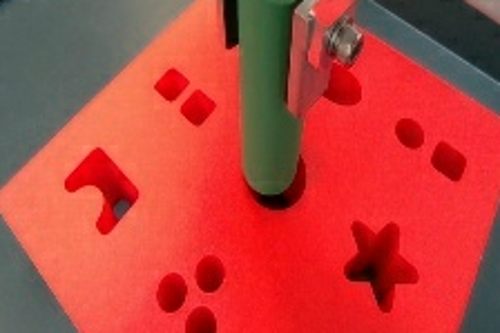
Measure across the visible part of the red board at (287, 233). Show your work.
True span ~ 24.9 cm
Endpoints: (38, 154), (470, 291)
Span in the image = sqrt((470 - 38)**2 + (291 - 154)**2) = 453 px
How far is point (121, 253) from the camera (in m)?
0.18
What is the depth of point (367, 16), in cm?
34.1
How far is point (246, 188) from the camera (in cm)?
20.1
